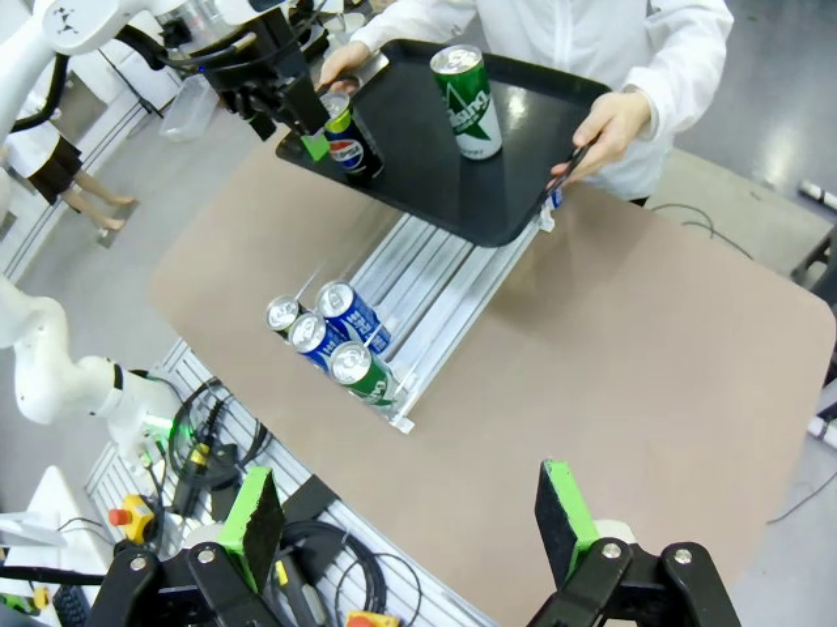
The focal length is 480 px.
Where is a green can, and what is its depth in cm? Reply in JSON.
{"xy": [356, 369], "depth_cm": 52.6}
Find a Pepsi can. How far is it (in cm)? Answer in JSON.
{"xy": [311, 336], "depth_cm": 56.4}
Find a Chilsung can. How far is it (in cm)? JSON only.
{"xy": [458, 65], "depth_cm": 43.1}
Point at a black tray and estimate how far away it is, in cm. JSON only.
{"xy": [480, 201], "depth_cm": 51.1}
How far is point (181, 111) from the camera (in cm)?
289.0
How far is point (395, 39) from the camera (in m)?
0.641
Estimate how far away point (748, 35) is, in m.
1.899
